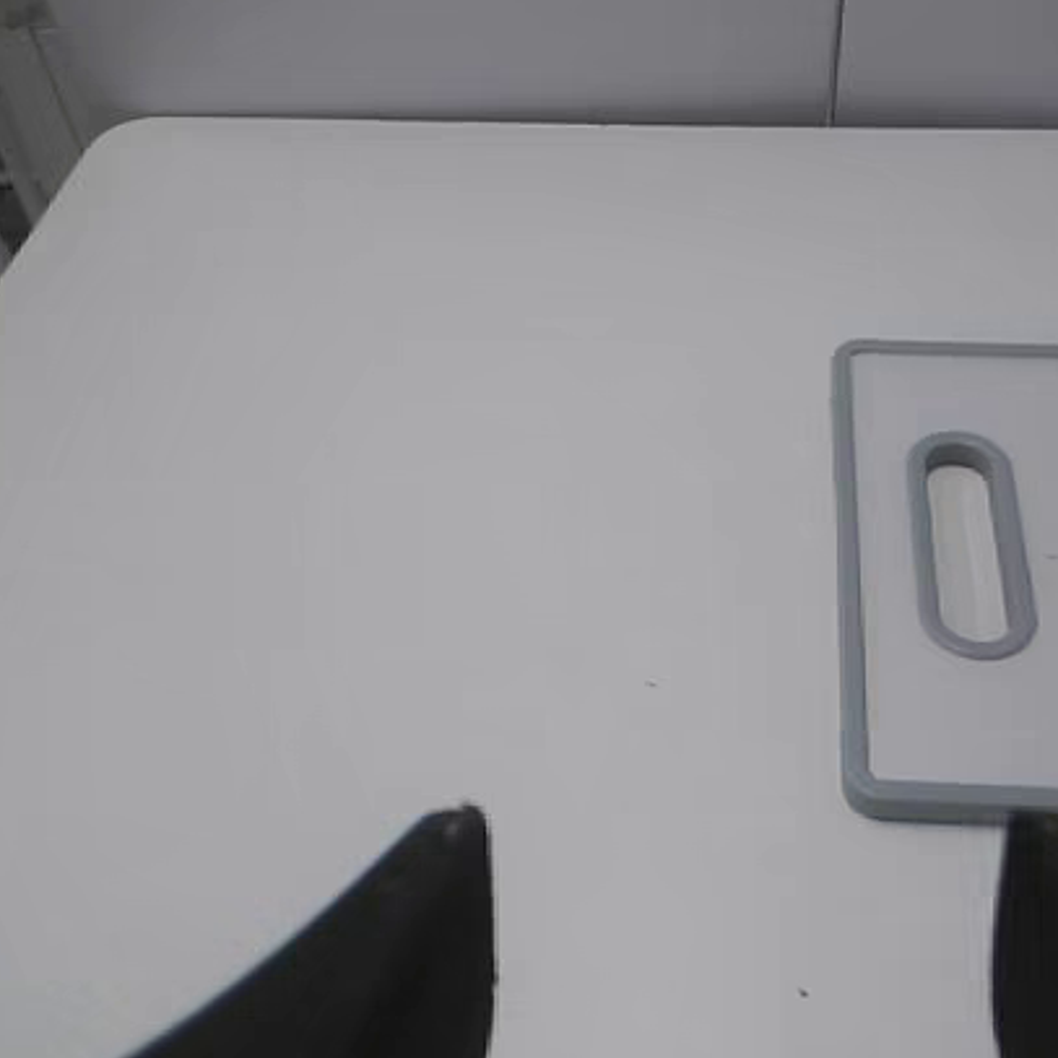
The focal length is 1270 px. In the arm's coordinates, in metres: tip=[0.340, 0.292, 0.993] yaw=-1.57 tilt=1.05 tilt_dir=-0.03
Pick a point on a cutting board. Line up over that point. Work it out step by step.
Cutting board: at (892, 635)
Where the gripper would land: below the picture
Offset right in the picture ~ 0.069 m
Offset up in the picture ~ 0.210 m
Picture right, in the arm's axes = (cos(yaw), sin(yaw)) = (cos(-1.57), sin(-1.57)) = (0.001, -1.000)
Picture up, in the arm's axes = (-sin(yaw), cos(yaw)) = (1.000, 0.001)
Move = offset right * picture right + offset up * picture up = 0.069 * (0.001, -1.000) + 0.210 * (1.000, 0.001) = (0.210, -0.069) m
Goal = tip + move = (0.340, 0.292) + (0.210, -0.069) = (0.550, 0.223) m
Length of the move = sqrt(0.210**2 + (-0.069)**2) = 0.221 m
Lined up before moving (within 0.02 m)? 0.221 >= 0.02, so no
